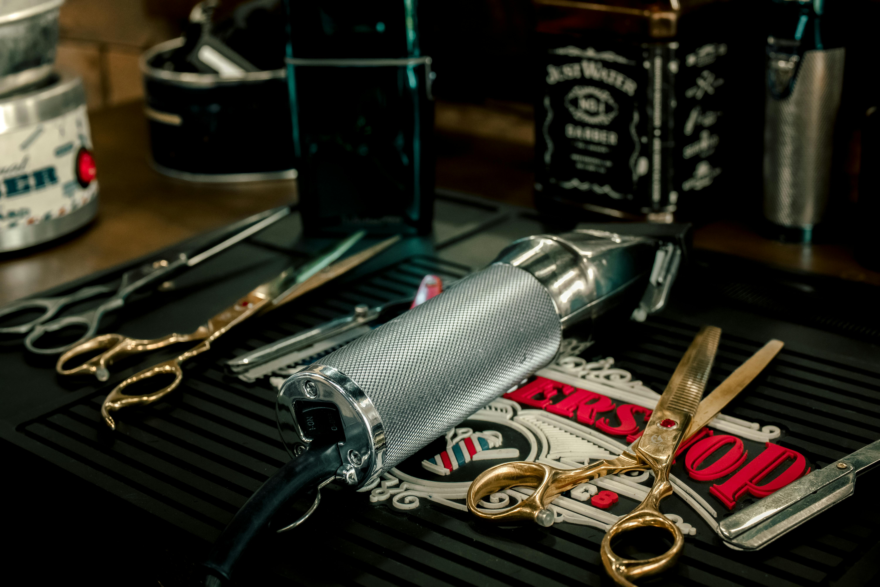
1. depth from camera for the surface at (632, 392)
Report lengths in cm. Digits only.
58.9
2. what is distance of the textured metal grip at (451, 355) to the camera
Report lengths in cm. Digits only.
55.1
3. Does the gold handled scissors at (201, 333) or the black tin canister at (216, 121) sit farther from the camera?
black tin canister
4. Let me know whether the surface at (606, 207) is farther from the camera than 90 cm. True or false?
False
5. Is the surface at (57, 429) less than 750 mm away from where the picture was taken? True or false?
True
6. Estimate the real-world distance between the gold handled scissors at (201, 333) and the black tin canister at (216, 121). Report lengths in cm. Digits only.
22.1
